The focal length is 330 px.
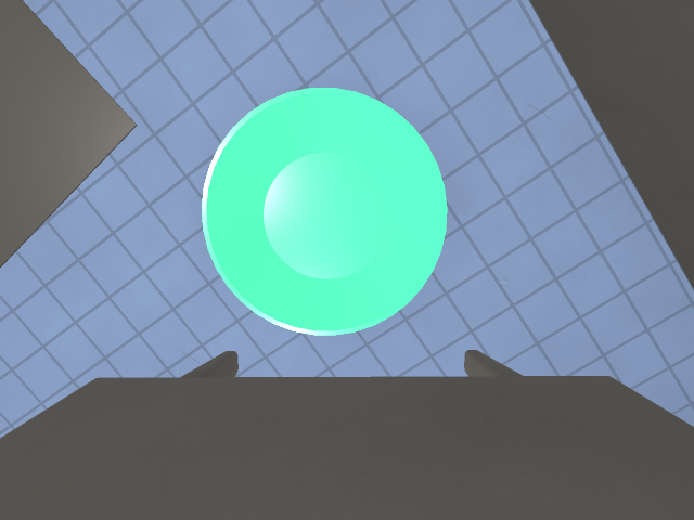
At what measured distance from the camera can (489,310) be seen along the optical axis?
0.778ft

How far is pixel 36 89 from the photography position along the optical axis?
22.2 cm

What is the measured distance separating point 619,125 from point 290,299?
391mm

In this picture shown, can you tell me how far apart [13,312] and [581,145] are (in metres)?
0.420

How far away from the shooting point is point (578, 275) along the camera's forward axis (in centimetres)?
23.1

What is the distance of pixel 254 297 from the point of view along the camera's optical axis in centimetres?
22.0

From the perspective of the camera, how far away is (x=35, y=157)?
0.229 metres

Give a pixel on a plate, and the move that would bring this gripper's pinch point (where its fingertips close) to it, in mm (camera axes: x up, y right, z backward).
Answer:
(324, 211), offset (81, -17, -66)

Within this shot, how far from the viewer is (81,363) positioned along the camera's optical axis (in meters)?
0.254

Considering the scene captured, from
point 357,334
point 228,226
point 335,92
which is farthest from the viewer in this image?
point 357,334

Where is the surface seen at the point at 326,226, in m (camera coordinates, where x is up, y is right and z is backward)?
(0.023, -0.014, -0.227)

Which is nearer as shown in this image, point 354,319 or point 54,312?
point 354,319

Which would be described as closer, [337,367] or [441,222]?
[441,222]

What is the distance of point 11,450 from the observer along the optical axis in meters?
0.066

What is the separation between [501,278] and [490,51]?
148 millimetres

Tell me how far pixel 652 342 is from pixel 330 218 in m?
0.245

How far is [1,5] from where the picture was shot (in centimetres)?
21.5

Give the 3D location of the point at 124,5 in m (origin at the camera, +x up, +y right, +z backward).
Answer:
(0.163, -0.143, -0.213)
